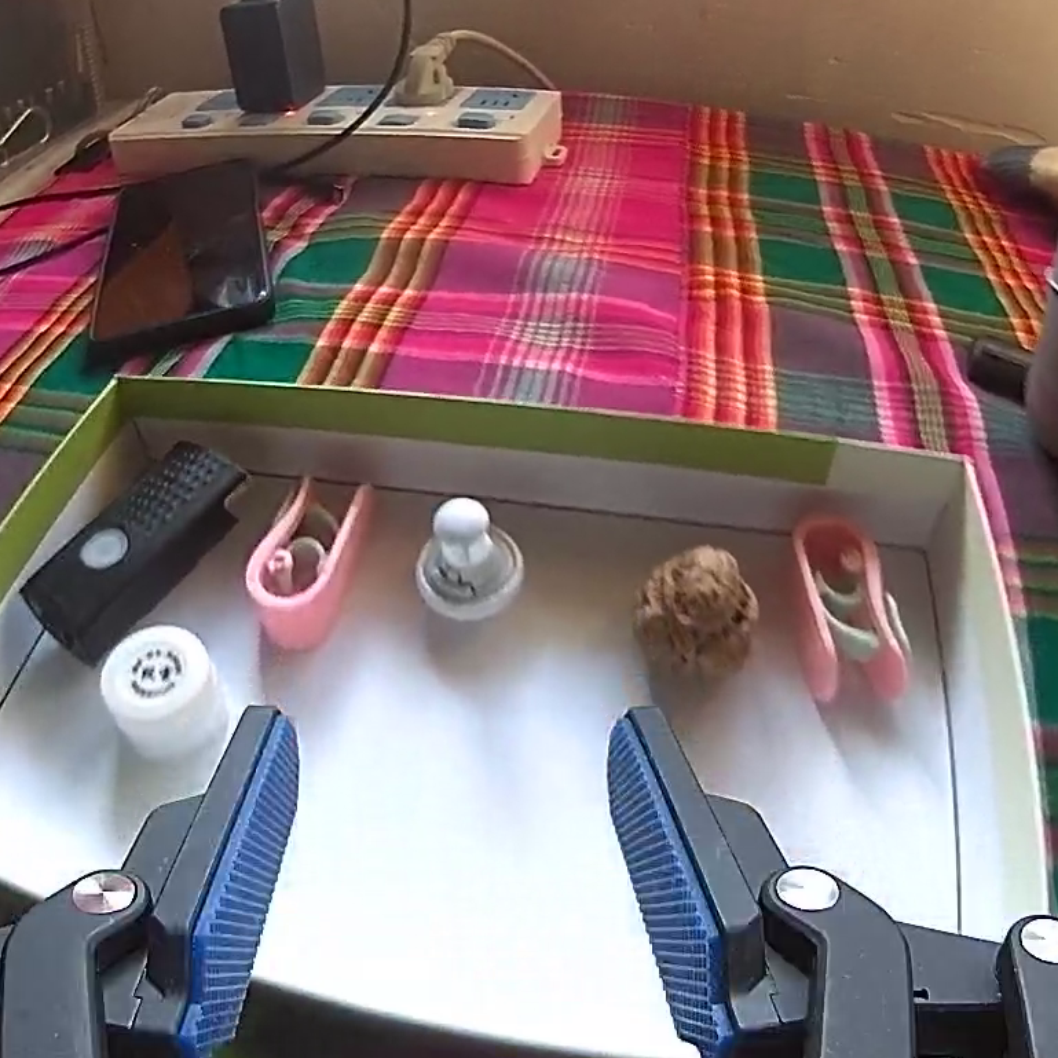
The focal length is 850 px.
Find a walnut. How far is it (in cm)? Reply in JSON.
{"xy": [699, 608], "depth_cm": 17.6}
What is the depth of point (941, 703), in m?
0.178
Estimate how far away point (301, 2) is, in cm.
39.3
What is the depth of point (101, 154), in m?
0.488
